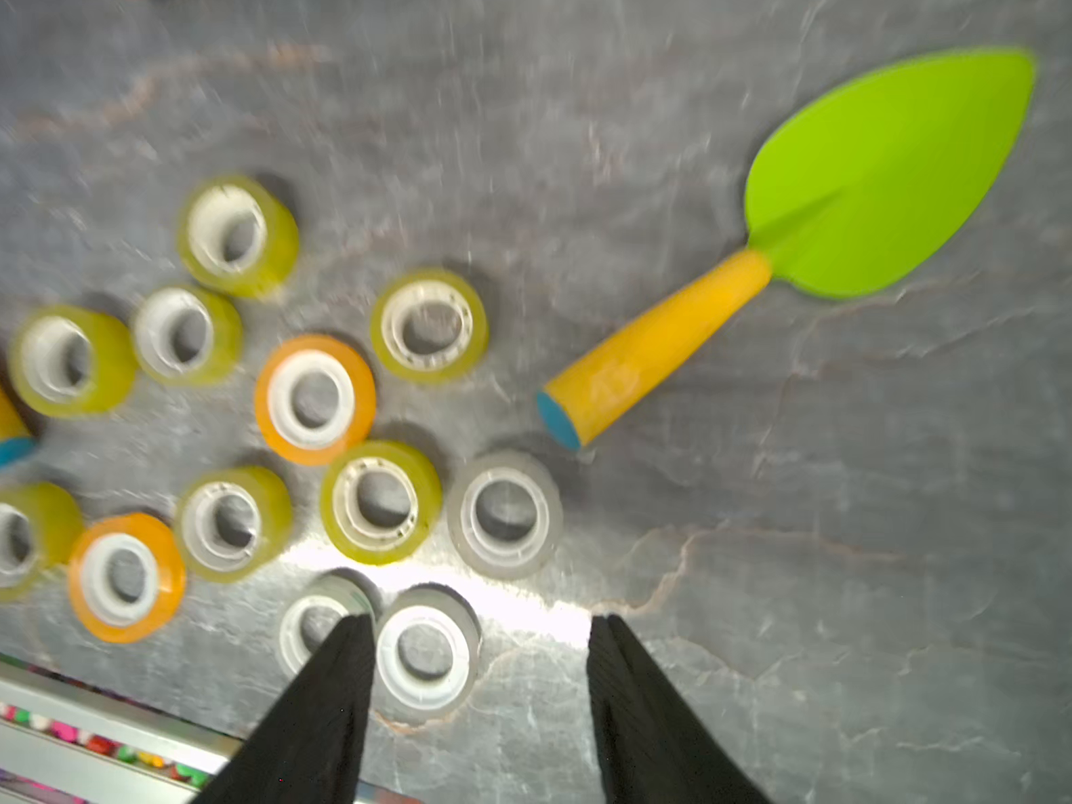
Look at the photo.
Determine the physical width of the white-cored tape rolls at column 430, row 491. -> approximately 51 millimeters
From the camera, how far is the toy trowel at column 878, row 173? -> approximately 181 millimeters
